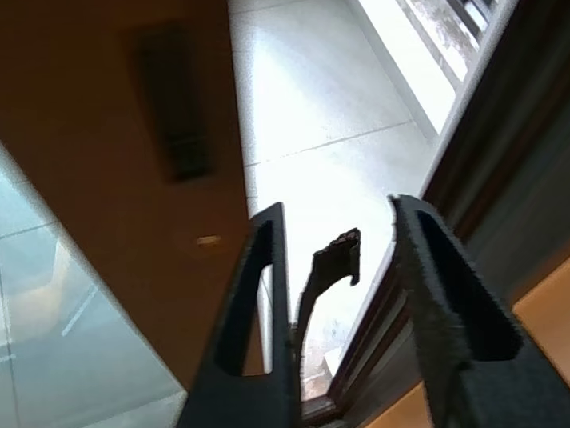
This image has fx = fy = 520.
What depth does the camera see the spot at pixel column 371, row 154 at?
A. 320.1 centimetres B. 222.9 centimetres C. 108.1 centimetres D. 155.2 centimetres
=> D
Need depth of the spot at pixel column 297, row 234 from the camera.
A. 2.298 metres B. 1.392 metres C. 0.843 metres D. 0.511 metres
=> B
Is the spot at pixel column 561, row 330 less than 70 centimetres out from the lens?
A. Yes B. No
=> A
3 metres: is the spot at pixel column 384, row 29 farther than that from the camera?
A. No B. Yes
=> A
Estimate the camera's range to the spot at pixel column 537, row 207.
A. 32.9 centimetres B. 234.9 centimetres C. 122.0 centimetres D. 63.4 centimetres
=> A
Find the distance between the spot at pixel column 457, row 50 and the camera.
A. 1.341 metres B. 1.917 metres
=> A
